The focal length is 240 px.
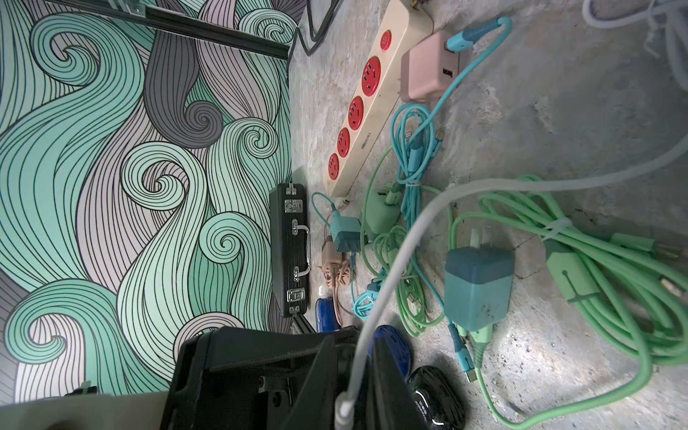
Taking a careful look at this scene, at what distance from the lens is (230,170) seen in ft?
2.305

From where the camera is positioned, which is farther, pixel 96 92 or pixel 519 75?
pixel 96 92

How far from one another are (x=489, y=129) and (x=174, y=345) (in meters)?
0.832

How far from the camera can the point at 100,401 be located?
0.088m

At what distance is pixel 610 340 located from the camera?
0.115 m

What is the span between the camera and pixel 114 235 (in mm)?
590

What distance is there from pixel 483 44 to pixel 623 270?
161 millimetres

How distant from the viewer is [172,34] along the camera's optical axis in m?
0.643

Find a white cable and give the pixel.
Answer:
(418, 235)

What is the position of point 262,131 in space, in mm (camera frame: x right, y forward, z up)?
(-267, 741, 232)

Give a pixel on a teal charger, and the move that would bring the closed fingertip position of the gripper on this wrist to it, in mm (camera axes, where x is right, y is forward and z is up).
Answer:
[478,287], offset (79, 55, 7)

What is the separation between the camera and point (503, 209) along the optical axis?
0.169 m

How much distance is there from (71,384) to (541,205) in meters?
0.942

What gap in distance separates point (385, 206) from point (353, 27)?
267 millimetres

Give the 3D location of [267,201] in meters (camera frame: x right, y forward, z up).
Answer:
(-0.256, 0.751, 0.032)

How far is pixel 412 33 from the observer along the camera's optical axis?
0.712 feet

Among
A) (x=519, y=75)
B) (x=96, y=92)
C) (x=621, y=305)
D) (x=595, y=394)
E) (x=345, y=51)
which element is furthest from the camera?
(x=96, y=92)

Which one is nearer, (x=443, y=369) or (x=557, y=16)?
(x=557, y=16)

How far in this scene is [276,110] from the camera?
757mm
